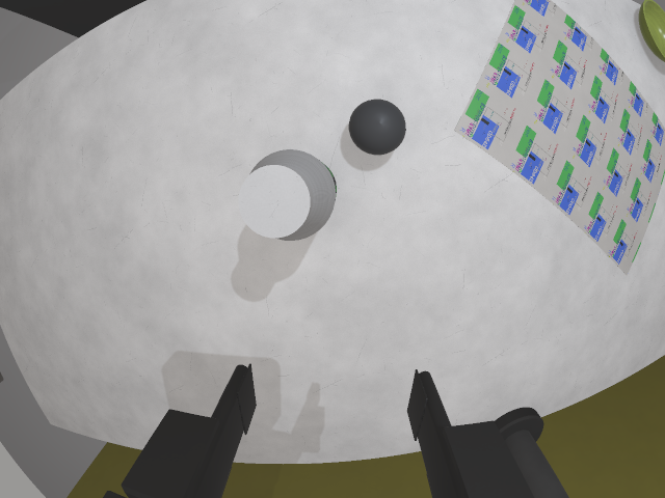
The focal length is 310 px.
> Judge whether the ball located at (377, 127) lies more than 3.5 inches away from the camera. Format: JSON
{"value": true}
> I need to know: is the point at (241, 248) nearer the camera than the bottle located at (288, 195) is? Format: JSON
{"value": false}
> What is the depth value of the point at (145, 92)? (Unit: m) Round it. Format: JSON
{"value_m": 0.23}
